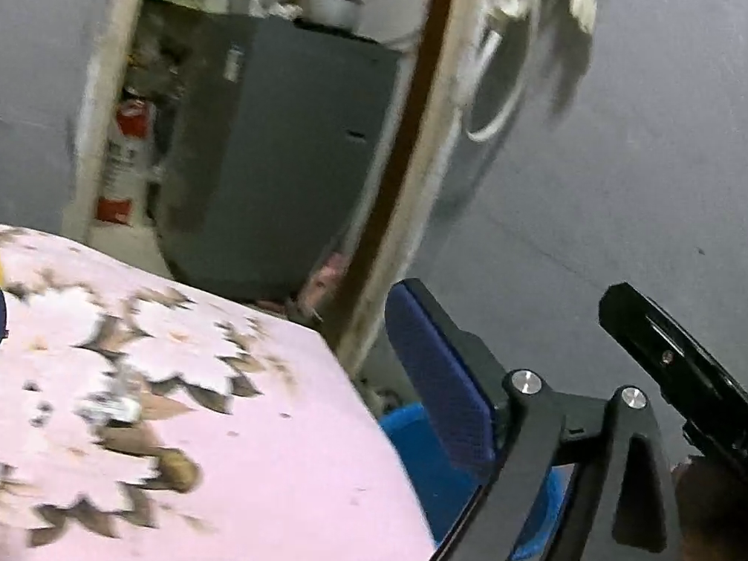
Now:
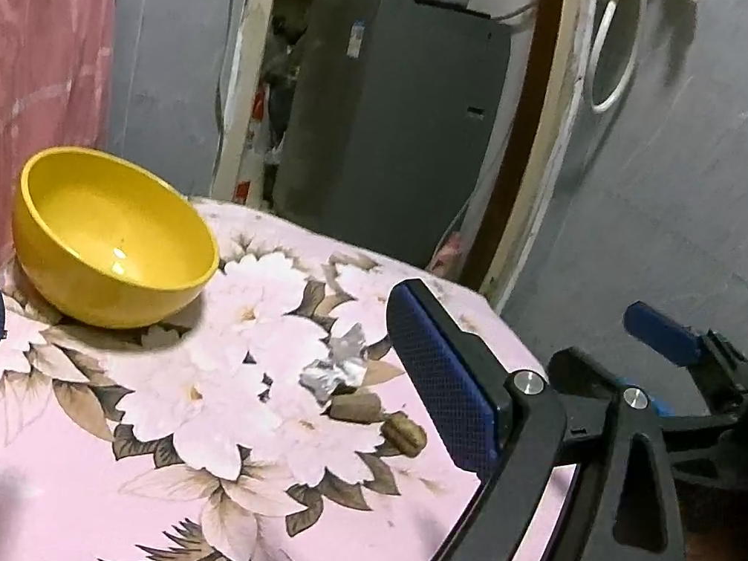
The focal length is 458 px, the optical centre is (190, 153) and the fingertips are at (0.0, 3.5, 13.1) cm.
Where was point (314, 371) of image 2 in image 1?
[86, 403]
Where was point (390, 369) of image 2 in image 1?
[175, 406]
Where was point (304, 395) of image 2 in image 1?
[77, 424]
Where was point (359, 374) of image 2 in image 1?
[134, 409]
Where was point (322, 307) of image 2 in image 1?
[112, 342]
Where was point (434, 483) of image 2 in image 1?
[199, 520]
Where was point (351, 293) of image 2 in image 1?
[146, 330]
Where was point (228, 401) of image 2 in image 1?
[2, 423]
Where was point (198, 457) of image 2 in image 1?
out of view
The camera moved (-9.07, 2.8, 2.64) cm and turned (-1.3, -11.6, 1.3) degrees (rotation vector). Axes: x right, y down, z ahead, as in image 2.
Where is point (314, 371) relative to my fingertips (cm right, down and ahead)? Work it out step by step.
Same point in image 1: (86, 403)
Lens distortion: too large to triangulate
Depth: about 26.7 cm
Right of the camera: about 8.1 cm
Down from the camera: about 14.3 cm
From the fingertips = (right, down, depth) - fingertips = (8.1, 14.3, 26.7) - (0.0, 3.5, 13.1) = (8.1, 10.8, 13.6) cm
Would closing now pinch that exact spot? no
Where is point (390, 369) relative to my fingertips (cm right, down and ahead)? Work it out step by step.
Same point in image 1: (175, 406)
Lens distortion: too large to triangulate
Depth: about 28.6 cm
Right of the camera: about 14.7 cm
Down from the camera: about 15.9 cm
From the fingertips = (right, down, depth) - fingertips = (14.7, 15.9, 28.6) - (0.0, 3.5, 13.1) = (14.7, 12.4, 15.5) cm
Would closing now pinch that exact spot? no
